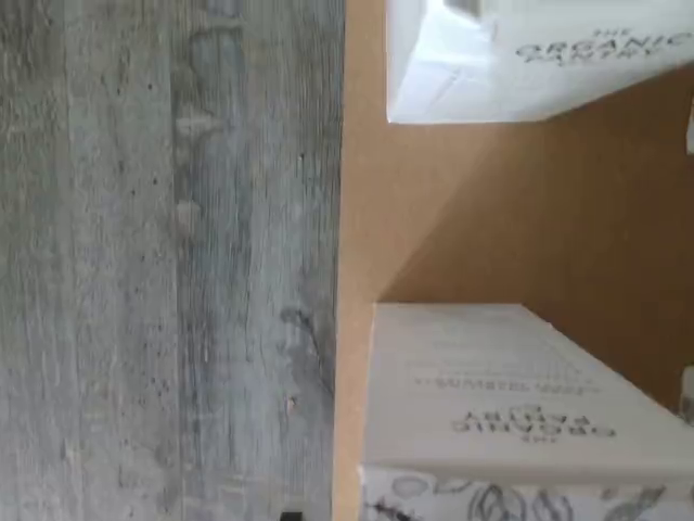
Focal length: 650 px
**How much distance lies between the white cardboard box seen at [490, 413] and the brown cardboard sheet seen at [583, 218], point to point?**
It's about 172 mm.

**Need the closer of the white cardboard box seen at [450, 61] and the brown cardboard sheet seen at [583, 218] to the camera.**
That's the white cardboard box.

